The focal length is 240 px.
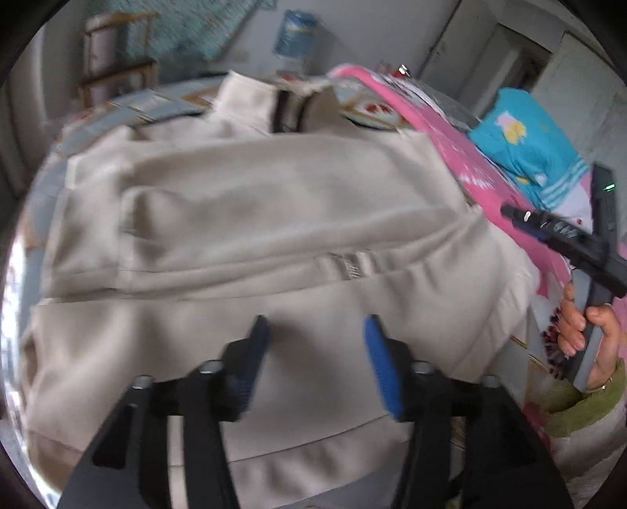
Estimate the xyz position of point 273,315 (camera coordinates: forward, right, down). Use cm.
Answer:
(13.9, -2.4, 3.2)

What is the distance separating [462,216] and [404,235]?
0.114 meters

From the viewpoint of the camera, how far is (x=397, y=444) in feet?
0.344

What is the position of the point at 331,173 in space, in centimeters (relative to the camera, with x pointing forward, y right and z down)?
(22.5, 1.8, -8.7)

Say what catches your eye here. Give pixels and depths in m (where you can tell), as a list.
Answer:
- wooden shelf [118,58]
- turquoise garment [536,145]
- blue container [296,35]
- large cream zip-up jacket [274,204]: 0.180 m

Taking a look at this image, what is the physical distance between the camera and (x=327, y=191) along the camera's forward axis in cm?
20.4

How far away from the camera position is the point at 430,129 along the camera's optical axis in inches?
17.06

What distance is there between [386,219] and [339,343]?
118 millimetres

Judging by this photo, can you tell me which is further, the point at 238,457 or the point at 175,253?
the point at 175,253

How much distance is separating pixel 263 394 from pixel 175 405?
5.8 centimetres

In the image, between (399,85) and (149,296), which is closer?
(149,296)

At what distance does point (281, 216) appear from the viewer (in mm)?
172

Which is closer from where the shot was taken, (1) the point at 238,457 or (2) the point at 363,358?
(1) the point at 238,457

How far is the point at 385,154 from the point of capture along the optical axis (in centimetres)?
27.8

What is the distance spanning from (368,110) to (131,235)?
0.471 meters

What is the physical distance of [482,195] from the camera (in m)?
0.351

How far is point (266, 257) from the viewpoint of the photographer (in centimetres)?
15.6

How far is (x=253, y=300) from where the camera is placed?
14.1 cm
